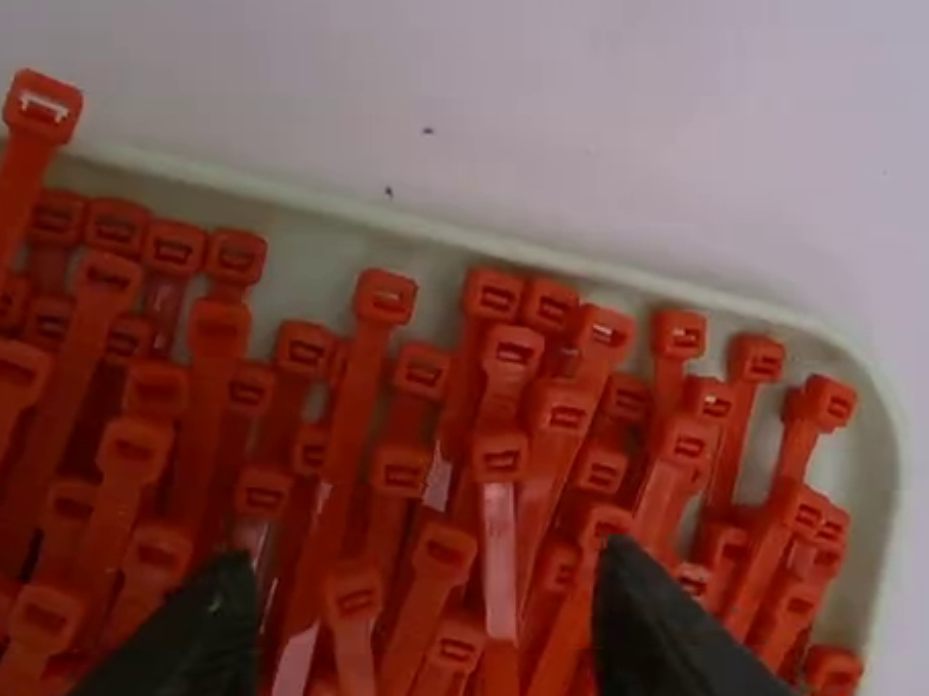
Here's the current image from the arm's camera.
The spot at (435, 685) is 1.5 cm above the table.
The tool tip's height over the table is 5.0 cm.
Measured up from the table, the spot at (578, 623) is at 1.6 cm.
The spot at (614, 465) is 1.6 cm above the table.
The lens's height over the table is 14.0 cm.
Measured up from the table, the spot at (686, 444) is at 1.9 cm.
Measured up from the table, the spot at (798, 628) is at 1.6 cm.
